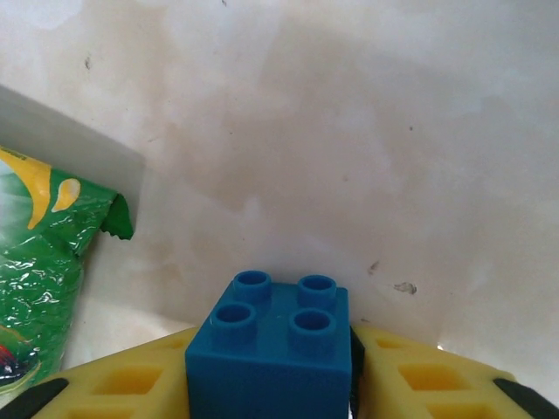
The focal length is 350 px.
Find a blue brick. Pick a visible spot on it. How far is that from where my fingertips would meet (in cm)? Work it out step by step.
Where the fingertips would meet: pixel (281, 342), depth ≈ 9.3 cm
Blue brick: pixel (268, 357), depth ≈ 6.6 cm
Ahead = object depth − fingertip depth = 6.6 − 9.3 = -2.7 cm
Right of the fingertips ≈ -0.3 cm
Down from the fingertips ≈ -0.8 cm
Straight-line distance = √(ahead² + right² + down²) = √((-2.7)² + (-0.3)² + (-0.8)²) = 2.8 cm
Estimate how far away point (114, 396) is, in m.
0.058
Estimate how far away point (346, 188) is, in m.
0.083
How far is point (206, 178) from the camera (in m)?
0.089
